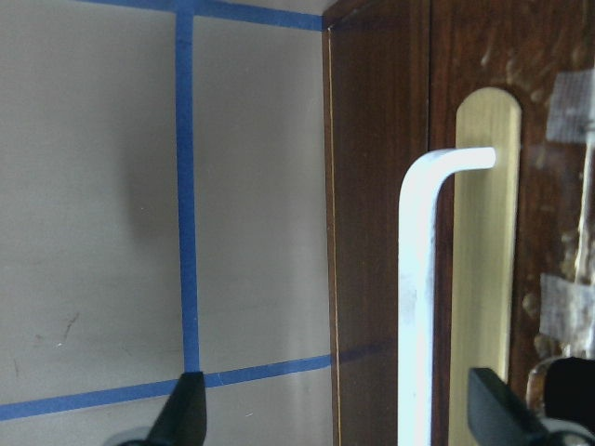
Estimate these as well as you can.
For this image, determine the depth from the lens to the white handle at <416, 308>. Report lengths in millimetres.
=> 162
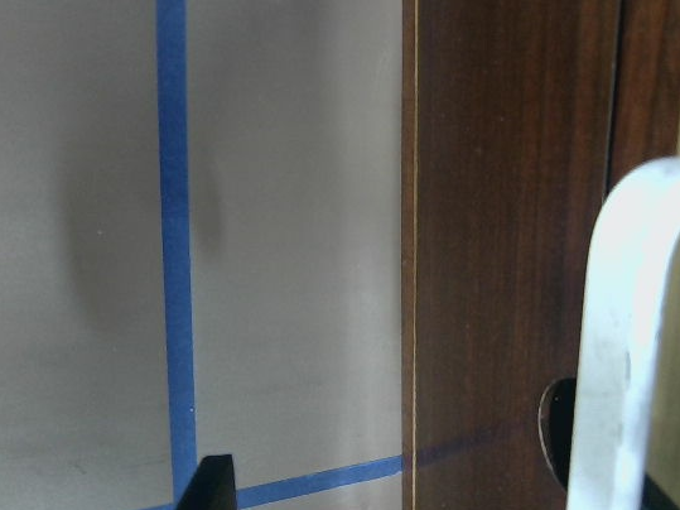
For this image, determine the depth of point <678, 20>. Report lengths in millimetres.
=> 132
